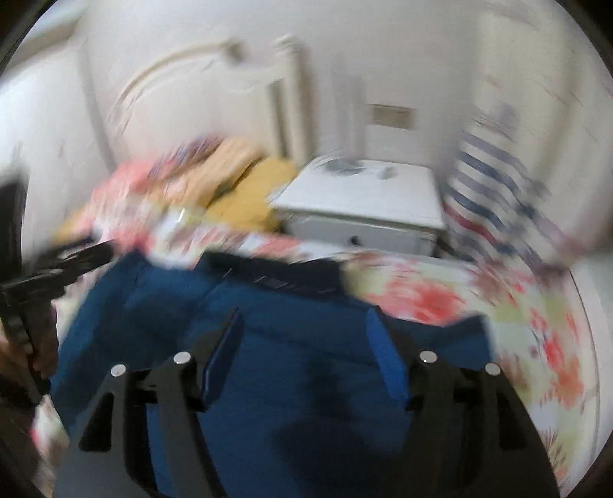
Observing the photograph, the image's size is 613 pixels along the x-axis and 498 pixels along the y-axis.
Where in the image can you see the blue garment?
(287, 383)

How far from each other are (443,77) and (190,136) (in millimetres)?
1246

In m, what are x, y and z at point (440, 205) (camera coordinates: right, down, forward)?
(0.422, -0.149, 0.653)

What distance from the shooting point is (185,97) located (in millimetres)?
918

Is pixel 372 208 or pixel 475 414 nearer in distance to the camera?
pixel 475 414

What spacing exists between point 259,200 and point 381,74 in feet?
2.178

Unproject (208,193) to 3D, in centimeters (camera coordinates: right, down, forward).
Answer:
(-35.7, -21.6, 79.8)

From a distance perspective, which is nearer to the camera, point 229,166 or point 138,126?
point 229,166

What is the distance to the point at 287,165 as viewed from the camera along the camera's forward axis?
93.4 centimetres

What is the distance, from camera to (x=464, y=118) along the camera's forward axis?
0.649 m

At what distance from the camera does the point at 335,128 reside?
2.907ft

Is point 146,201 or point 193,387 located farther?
point 146,201

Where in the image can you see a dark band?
[276, 276]

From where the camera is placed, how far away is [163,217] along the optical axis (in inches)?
17.86

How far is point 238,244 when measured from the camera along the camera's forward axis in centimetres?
37.7

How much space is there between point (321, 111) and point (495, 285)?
2.907 ft

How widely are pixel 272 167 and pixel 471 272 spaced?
83.6cm

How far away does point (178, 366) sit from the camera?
0.068 m

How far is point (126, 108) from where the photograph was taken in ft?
3.409
